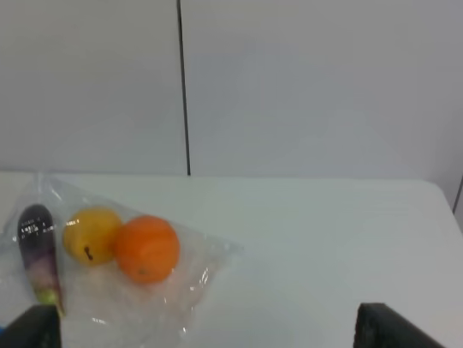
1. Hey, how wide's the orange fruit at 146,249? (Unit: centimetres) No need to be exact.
Around 8 centimetres
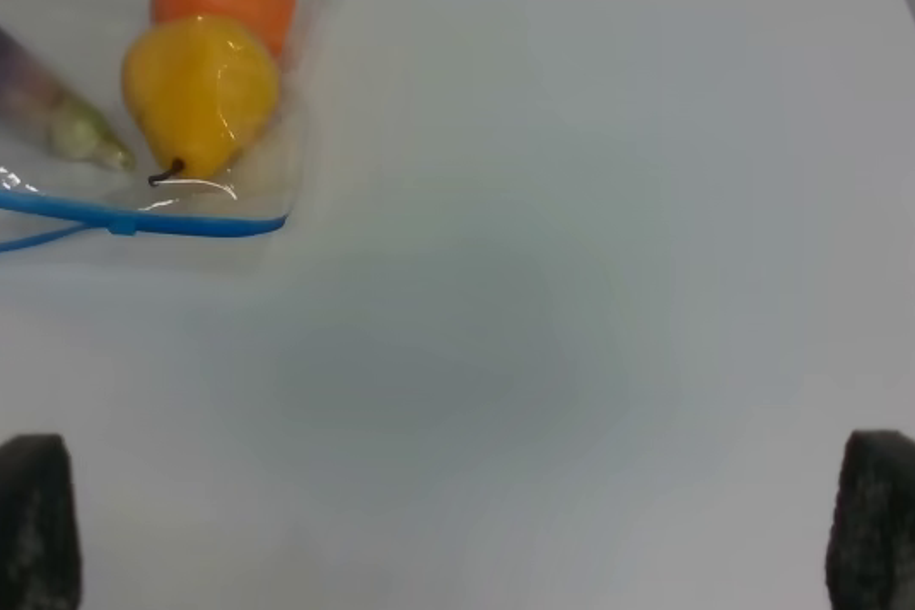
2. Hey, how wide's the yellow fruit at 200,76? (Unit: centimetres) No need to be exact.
Around 7 centimetres
